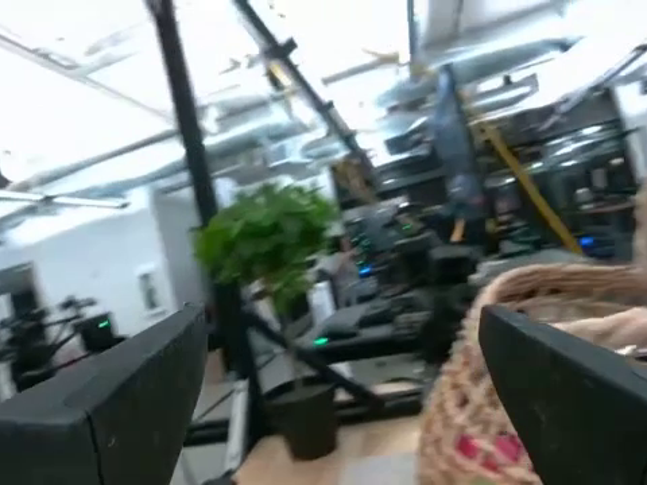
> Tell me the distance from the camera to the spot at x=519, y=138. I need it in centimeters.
558.3
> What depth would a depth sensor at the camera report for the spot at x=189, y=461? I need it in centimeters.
73.3
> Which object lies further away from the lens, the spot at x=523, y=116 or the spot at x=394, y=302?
spot at x=523, y=116
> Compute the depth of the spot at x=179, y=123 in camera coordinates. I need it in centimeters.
76.7
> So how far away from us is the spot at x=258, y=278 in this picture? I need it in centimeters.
65.9
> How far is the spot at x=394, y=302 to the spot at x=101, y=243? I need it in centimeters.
542.4
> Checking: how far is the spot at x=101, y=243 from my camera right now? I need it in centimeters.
524.6
